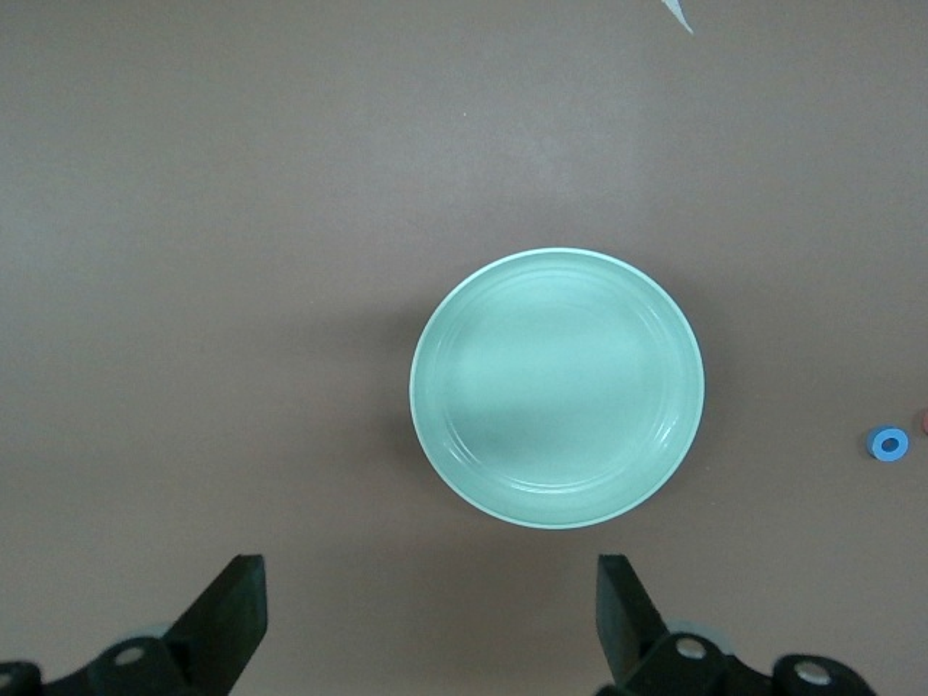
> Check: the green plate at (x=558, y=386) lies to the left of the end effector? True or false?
False
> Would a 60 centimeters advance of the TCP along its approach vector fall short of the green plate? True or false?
False
